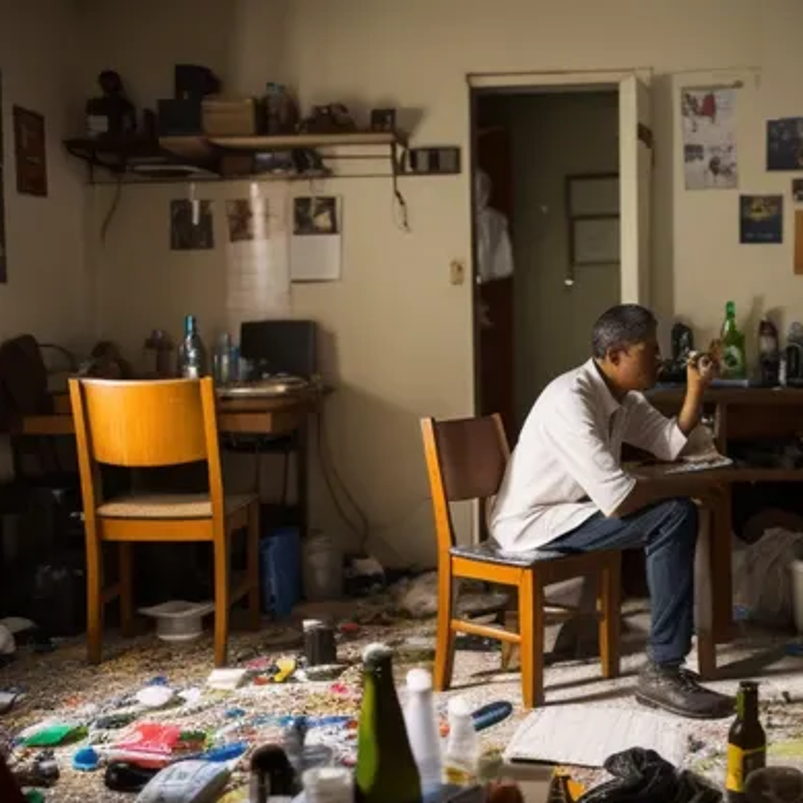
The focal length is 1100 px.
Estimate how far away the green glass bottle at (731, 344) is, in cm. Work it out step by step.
Edge pixels: (729, 301), (734, 379)
Actual size: about 30.7 cm
Apparent size = sqrt((734 - 729)^2 + (379 - 301)^2) = 78 px
Distance from the camera = focal length * actual size / apparent size = 1100 * 30.7 / 78 = 432.9 cm
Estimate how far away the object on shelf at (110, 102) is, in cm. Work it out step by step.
Edge pixels: (110, 69), (110, 135)
Actual size: about 26.4 cm
Apparent size = 135 - 69 = 66 px
Distance from the camera = focal length * actual size / apparent size = 1100 * 26.4 / 66 = 440.0 cm
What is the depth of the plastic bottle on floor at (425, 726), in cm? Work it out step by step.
Edge pixels: (413, 668), (430, 799)
Actual size: about 19.0 cm
Apparent size = sqrt((430 - 413)^2 + (799 - 668)^2) = 132 px
Distance from the camera = focal length * actual size / apparent size = 1100 * 19.0 / 132 = 158.3 cm
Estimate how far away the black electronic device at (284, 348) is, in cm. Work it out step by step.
Edge pixels: (239, 348), (318, 348)
Actual size: about 33.1 cm
Apparent size = 318 - 239 = 79 px
Distance from the camera = focal length * actual size / apparent size = 1100 * 33.1 / 79 = 460.9 cm
